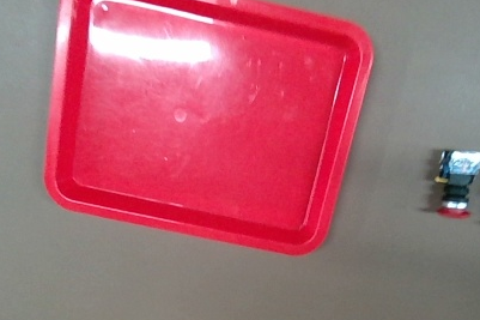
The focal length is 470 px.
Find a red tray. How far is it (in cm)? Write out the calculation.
Pixel: (206, 106)
Opposite edges: (53, 80), (349, 145)
Span in pixels = sqrt((349 - 53)^2 + (145 - 80)^2) = 303 px
Physical span: about 33.1 cm
Distance from the camera = focal length * physical span / span in pixels = 470 * 33.1 / 303 = 51.3 cm
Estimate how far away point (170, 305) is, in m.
0.60
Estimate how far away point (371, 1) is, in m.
0.51
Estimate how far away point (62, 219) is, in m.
0.57
